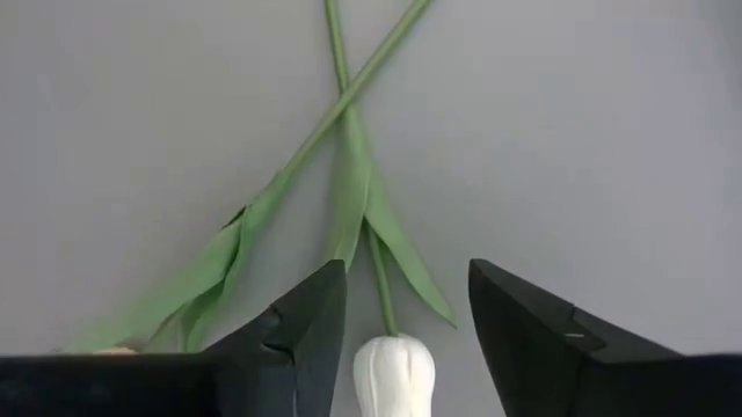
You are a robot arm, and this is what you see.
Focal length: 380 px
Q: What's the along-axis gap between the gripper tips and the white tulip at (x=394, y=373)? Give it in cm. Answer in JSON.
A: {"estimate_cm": 1.7}
